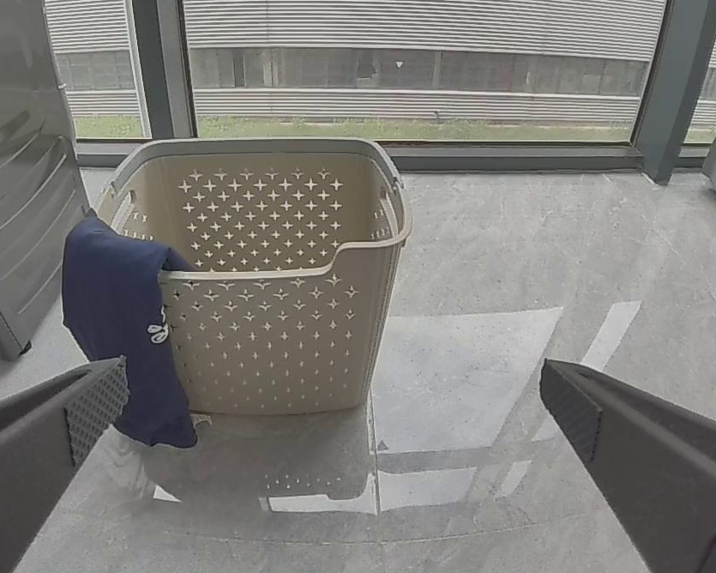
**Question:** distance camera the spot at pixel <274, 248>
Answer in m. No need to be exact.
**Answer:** 0.77 metres.

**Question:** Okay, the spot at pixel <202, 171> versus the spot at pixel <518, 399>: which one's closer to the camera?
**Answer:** The spot at pixel <202, 171>.

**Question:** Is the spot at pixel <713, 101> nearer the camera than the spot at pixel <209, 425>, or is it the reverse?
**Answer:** The spot at pixel <209, 425>.

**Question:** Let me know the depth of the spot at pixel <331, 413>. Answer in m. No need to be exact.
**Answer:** 0.72 metres.

